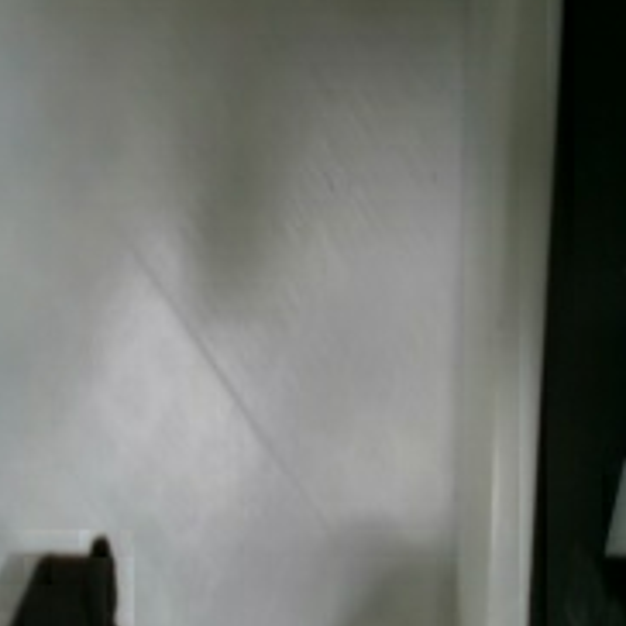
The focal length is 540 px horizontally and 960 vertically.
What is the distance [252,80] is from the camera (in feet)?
0.334

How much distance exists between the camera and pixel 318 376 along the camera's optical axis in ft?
0.372

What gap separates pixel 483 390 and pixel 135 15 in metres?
0.080

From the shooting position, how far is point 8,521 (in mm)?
124

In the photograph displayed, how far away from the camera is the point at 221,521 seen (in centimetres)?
12.2

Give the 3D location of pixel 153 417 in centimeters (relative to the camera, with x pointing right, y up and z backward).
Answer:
(-3.5, -1.3, -11.7)

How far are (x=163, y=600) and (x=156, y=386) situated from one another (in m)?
0.031

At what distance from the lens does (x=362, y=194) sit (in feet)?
0.345

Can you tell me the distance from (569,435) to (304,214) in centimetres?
6.2

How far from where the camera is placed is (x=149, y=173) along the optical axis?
0.106m

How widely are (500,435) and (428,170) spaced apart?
3.6cm

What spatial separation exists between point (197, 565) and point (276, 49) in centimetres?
6.8

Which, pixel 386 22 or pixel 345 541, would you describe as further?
pixel 345 541

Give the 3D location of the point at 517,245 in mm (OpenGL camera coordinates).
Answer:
(40, 7, -107)

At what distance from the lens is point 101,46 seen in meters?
0.102

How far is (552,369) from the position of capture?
113 millimetres

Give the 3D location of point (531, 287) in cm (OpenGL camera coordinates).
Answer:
(4.3, 0.3, -10.9)

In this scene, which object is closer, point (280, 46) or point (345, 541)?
point (280, 46)

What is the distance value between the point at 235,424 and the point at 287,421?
0.011 m

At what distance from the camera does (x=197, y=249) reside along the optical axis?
0.109m
